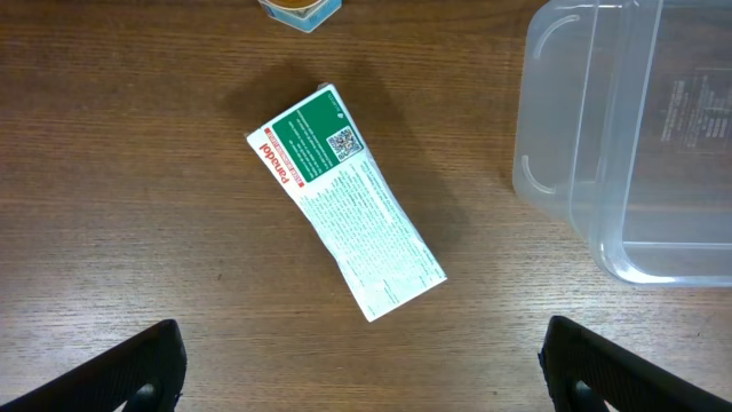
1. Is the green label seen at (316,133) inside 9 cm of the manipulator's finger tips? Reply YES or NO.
NO
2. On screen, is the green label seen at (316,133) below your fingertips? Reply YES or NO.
NO
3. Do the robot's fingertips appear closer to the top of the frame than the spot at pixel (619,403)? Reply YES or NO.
YES
